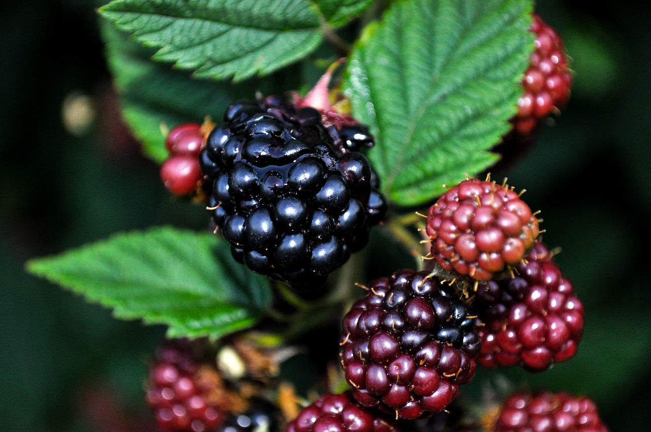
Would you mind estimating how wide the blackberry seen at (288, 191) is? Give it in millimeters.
20 mm.
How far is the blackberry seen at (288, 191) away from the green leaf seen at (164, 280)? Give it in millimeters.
40 mm.
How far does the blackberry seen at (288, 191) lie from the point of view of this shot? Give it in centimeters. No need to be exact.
10 cm.
